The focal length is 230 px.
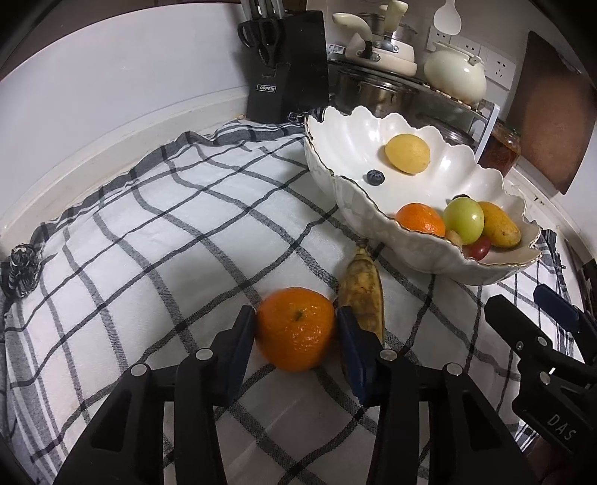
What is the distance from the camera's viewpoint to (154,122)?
0.861 ft

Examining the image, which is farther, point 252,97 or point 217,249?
point 252,97

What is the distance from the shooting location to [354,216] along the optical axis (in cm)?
15.0

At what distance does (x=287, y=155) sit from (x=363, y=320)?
9.23 inches

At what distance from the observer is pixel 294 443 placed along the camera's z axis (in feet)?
0.31

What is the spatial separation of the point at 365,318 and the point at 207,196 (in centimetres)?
18.8

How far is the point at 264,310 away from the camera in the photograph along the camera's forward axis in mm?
115

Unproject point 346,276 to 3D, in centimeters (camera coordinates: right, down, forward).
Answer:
(3.3, 1.5, 14.7)

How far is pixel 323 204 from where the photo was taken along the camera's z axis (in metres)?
0.22

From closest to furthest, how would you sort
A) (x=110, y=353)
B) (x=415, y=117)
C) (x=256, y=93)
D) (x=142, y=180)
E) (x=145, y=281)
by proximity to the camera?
(x=110, y=353), (x=145, y=281), (x=142, y=180), (x=256, y=93), (x=415, y=117)

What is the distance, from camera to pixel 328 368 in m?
0.13

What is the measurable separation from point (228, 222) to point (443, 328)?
20.3 centimetres

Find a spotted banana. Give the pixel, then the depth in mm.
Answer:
(363, 294), 135 mm

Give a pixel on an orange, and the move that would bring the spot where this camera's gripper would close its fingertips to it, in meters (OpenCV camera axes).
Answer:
(295, 328), offset (0.000, 0.001, -0.025)

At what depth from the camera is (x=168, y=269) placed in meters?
0.16

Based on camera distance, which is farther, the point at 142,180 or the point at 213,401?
the point at 142,180

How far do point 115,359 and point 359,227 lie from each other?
0.20 meters

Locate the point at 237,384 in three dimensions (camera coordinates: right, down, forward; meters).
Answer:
(-0.022, 0.048, 0.073)

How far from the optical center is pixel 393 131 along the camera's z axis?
0.920 feet
